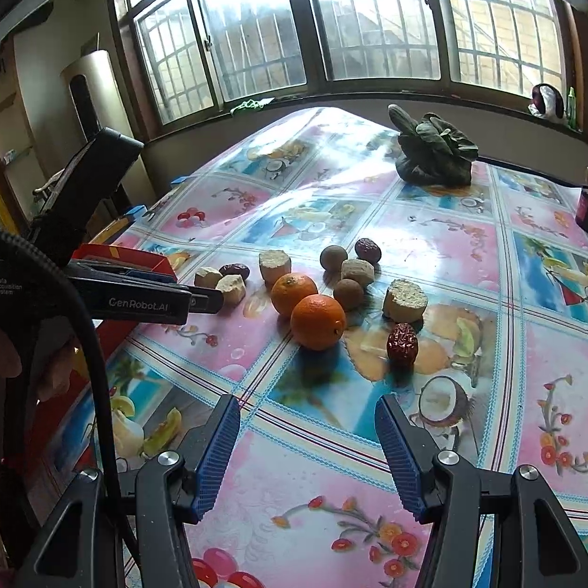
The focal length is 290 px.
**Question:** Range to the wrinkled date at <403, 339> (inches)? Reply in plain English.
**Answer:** The wrinkled date at <403, 339> lies at roughly 6.5 in from the camera.

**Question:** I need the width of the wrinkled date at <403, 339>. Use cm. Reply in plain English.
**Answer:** Width-wise, the wrinkled date at <403, 339> comes in at 1.9 cm.

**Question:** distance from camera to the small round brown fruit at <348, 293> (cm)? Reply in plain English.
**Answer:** In camera coordinates, the small round brown fruit at <348, 293> has a depth of 20.0 cm.

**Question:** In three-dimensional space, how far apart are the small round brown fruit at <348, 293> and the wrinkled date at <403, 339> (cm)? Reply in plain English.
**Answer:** The vector from the small round brown fruit at <348, 293> to the wrinkled date at <403, 339> has a length of 5.4 cm.

